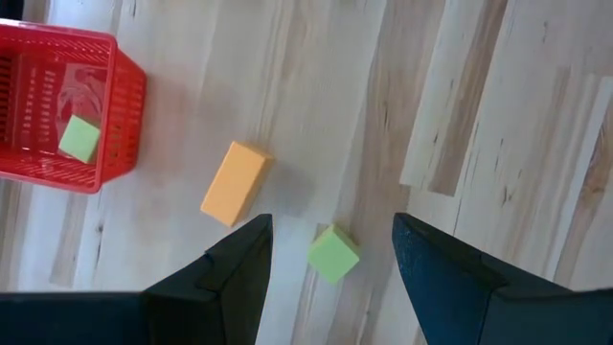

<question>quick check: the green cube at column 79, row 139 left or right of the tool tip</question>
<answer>left</answer>
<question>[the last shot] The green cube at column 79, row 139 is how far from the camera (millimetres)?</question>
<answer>247 millimeters</answer>
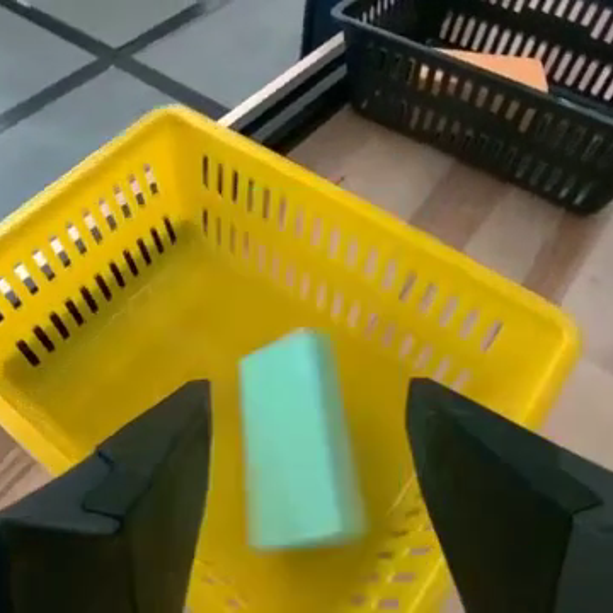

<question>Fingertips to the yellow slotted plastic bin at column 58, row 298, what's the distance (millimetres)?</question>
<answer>115 millimeters</answer>
